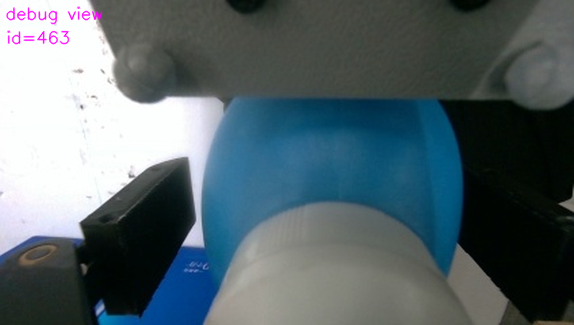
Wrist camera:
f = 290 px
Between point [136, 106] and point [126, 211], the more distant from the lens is point [136, 106].
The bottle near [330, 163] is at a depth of 7.2 cm.
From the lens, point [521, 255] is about 7.0 cm away.
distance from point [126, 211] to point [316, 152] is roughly 4.8 cm
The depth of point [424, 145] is 7.1 cm.
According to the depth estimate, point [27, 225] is 32.1 cm from the camera.
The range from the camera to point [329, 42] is 5.0 cm.
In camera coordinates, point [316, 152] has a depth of 7.6 cm.
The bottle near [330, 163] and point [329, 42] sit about 3.0 cm from each other.
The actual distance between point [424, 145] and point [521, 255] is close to 3.5 cm.
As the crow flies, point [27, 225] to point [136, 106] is 19.9 cm.
